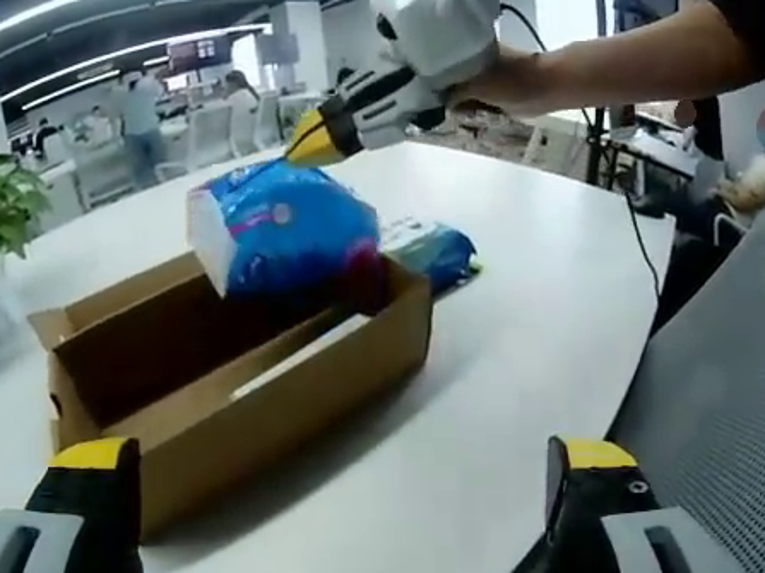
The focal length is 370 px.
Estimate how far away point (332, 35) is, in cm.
572.9
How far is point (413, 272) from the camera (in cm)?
28.3
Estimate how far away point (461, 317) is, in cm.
36.4
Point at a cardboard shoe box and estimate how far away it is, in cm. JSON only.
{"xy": [221, 385], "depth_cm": 31.3}
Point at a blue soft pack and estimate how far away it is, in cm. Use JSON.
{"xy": [274, 228], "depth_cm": 25.0}
